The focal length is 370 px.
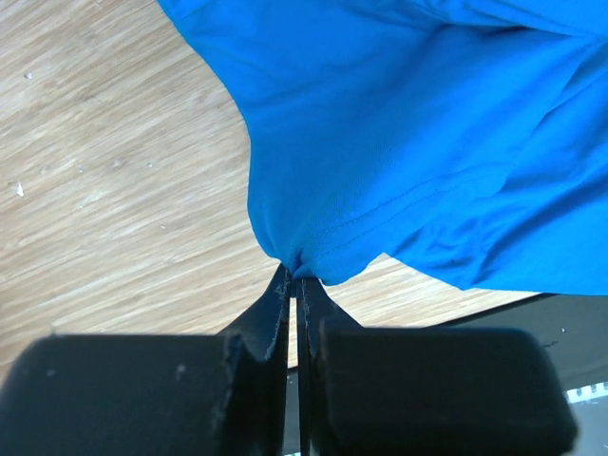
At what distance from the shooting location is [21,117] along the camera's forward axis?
0.213m

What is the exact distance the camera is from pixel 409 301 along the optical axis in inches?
10.71

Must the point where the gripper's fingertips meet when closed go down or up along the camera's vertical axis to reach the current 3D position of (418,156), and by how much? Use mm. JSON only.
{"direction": "up", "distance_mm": 51}

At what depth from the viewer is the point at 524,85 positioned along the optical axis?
0.164 m

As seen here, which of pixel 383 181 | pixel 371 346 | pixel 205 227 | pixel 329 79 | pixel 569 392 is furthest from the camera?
pixel 569 392

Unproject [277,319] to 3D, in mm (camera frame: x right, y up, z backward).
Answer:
(-7, -22, -92)

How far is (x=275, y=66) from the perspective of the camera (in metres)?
0.186

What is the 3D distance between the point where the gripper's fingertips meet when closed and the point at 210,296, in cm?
14.6

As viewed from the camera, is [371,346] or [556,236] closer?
[371,346]

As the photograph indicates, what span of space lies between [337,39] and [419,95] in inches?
1.90

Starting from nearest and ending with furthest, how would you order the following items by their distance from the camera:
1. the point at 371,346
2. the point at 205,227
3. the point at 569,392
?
the point at 371,346, the point at 205,227, the point at 569,392

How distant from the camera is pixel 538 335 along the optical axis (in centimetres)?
28.1

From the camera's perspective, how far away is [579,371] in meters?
0.297

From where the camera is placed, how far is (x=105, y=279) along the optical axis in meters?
0.271

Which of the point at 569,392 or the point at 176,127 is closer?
the point at 176,127

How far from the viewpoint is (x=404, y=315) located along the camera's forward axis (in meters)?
0.279

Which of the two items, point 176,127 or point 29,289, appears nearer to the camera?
point 176,127

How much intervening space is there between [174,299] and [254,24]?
0.196m

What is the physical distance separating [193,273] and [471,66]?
0.691 feet

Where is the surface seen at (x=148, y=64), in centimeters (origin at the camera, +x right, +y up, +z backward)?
(-8.3, 8.8, -19.7)

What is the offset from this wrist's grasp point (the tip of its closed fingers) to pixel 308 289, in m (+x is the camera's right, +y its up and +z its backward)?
(0.004, -0.001, 0.030)

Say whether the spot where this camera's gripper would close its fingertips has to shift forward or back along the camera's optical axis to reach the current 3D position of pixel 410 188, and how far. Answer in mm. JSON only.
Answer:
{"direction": "forward", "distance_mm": 25}

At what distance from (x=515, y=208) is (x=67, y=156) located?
274 mm

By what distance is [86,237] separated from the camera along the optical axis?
253mm

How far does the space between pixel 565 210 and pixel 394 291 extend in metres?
0.117

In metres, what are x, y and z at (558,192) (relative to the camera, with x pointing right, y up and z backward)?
(0.148, 0.022, -0.216)
